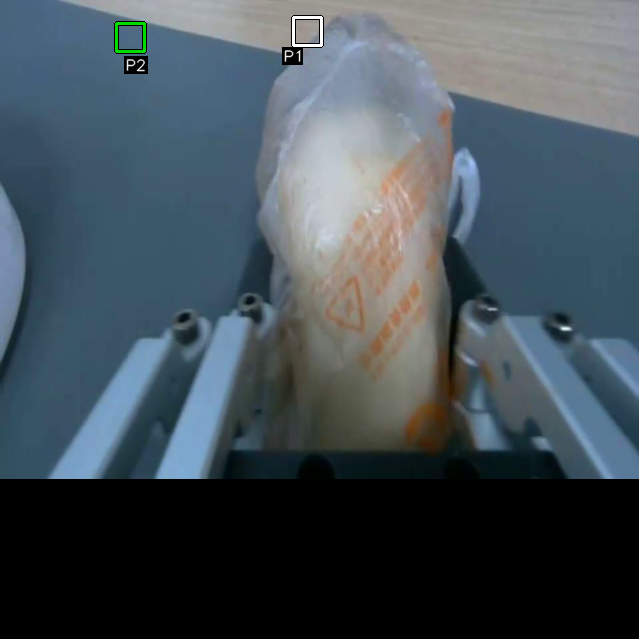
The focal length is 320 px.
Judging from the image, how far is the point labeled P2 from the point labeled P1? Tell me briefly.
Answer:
0.141 m
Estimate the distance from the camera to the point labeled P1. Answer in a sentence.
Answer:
That's 0.234 m.
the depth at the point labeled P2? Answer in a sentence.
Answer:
That's 0.254 m.
